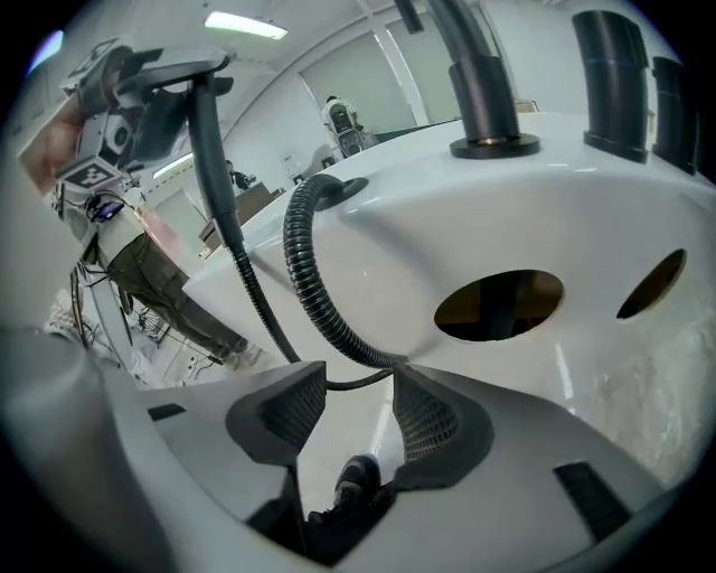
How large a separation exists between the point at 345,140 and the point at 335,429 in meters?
3.017

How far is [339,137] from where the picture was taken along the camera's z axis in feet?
6.647

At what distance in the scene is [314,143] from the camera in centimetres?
300.9

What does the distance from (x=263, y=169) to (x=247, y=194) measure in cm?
365.5

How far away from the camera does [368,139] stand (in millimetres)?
2375

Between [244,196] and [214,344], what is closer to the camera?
[214,344]

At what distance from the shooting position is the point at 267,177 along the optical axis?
12.442ft

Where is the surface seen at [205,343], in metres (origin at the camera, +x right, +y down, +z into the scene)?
(-0.854, 0.351, 0.741)

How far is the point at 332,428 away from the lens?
17.91 inches

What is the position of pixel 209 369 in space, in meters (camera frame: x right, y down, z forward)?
(-1.146, 0.696, 0.991)

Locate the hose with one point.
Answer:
(309, 280)

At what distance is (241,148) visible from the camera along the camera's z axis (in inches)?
129.13

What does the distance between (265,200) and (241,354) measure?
49.26 inches

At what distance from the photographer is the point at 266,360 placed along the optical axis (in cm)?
81.3

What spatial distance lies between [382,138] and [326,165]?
1600 millimetres

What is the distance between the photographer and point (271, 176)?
147.91 inches

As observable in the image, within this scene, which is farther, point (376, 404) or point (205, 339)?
point (205, 339)

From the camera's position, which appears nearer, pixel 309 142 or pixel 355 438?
pixel 355 438
